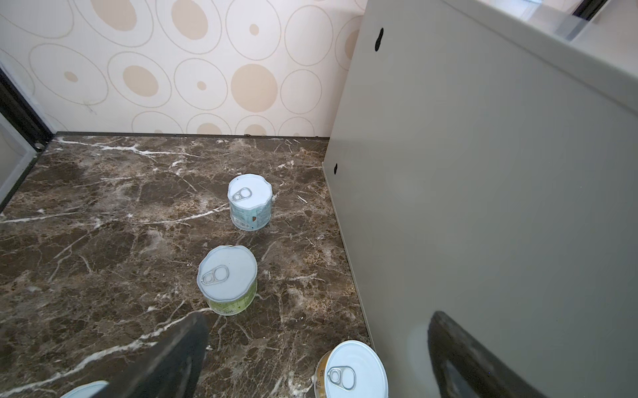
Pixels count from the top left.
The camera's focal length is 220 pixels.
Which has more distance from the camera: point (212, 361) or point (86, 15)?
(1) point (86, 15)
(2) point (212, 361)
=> 1
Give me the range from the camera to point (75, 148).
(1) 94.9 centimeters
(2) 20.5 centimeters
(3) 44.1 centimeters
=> 3
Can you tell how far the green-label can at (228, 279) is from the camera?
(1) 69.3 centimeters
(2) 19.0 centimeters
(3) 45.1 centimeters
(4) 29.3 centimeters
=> 4
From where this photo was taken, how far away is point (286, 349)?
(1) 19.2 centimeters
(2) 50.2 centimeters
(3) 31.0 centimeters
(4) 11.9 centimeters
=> 3
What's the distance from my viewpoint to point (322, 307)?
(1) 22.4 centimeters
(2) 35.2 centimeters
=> 2
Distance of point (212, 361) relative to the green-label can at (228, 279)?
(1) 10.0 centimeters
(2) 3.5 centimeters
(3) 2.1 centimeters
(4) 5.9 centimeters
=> 1
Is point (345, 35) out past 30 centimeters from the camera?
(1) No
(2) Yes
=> 2
